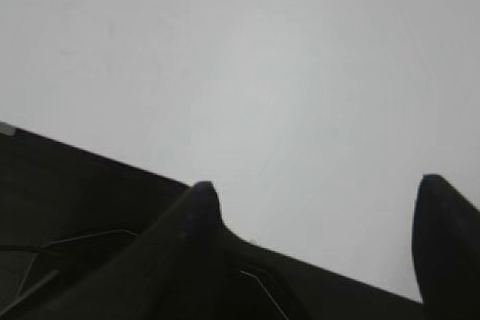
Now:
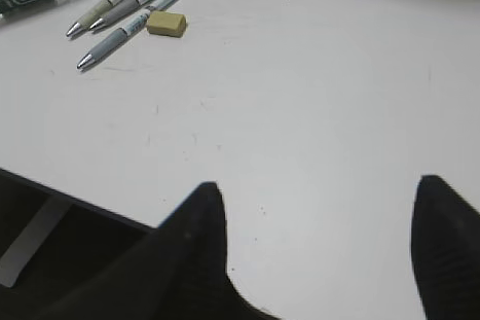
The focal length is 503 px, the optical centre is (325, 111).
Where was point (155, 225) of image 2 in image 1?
[132, 163]
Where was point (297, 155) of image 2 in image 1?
[269, 79]
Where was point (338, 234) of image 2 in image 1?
[317, 163]
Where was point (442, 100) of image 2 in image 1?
[424, 2]
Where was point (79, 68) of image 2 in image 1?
out of view
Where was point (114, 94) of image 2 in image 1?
[57, 10]
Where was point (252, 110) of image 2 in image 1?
[215, 25]
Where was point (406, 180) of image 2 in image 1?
[384, 102]
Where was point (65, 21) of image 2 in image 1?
out of view
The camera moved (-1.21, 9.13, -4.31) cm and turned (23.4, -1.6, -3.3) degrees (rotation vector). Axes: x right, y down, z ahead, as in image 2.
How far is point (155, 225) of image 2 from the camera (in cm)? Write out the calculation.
Match in image 1: (132, 163)
Lens distortion: small
Without the rotation = (132, 163) rotated by (-23.4, 1.6, 3.3) degrees = (114, 378)
Parallax in y = 378 − 225 = 153 px
Pixels from centre = 378 − 111 = 267 px
Depth = (focal length × move down − pixels from centre × move ahead) ÷ parallax = (503 × 9.13 − 267 × (-4.31)) ÷ 153 = (4592.39 − (-1150.77)) ÷ 153 = 5743.16 ÷ 153 = 37.5 cm
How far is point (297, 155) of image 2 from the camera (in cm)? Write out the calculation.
Match in image 1: (269, 79)
Lens distortion: small
Without the rotation = (269, 79) rotated by (-23.4, 1.6, 3.3) degrees = (276, 288)
Parallax in y = 288 − 155 = 133 px
Pixels from centre = 288 − 111 = 177 px
Depth = (focal length × move down − pixels from centre × move ahead) ÷ parallax = (503 × 9.13 − 177 × (-4.31)) ÷ 133 = (4592.39 − (-762.87)) ÷ 133 = 5355.26 ÷ 133 = 40.3 cm
